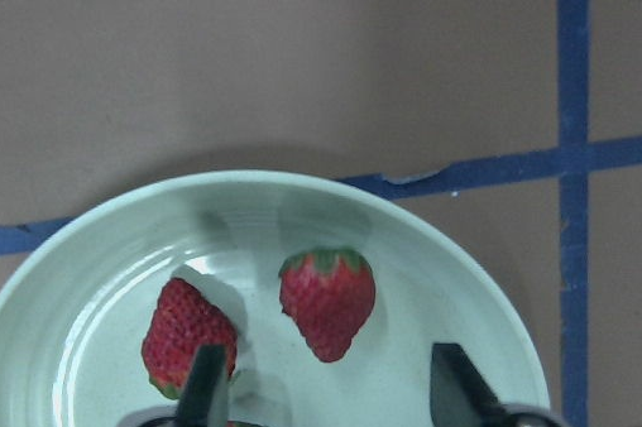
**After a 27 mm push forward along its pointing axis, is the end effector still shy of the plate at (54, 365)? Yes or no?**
yes

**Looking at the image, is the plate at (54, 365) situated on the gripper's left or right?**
left

